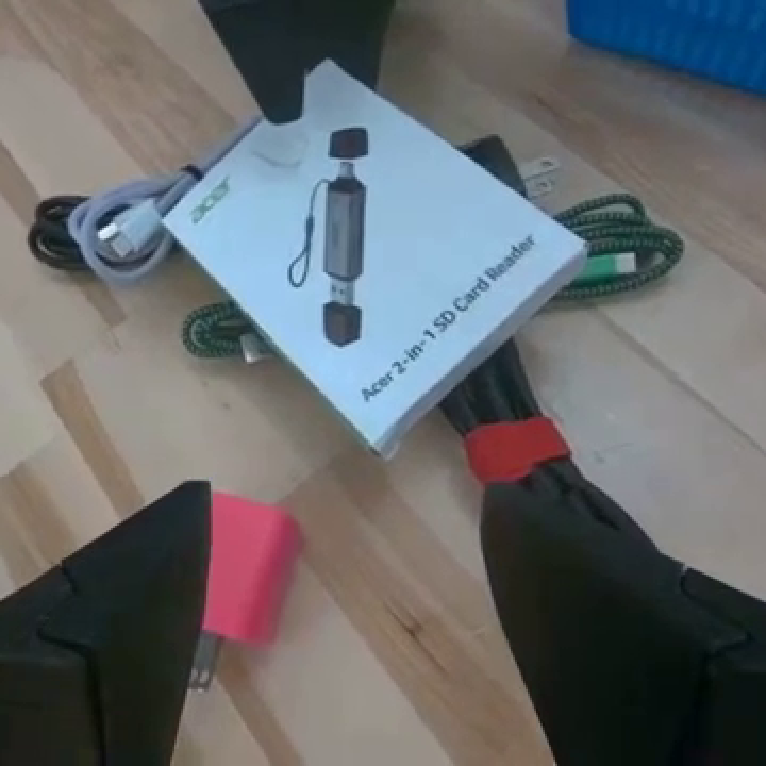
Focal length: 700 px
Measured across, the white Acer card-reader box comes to 85 millimeters.
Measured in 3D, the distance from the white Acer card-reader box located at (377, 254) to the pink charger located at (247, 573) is 103 millimeters.
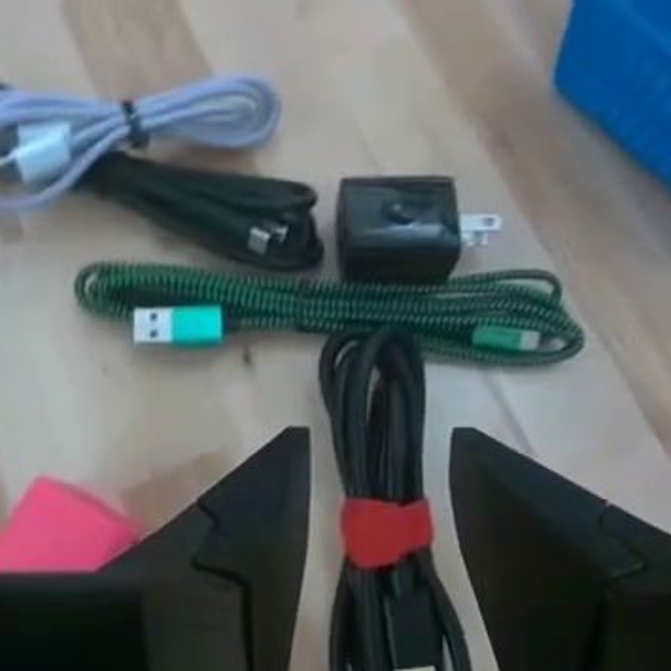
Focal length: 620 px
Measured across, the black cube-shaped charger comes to 41 millimeters.
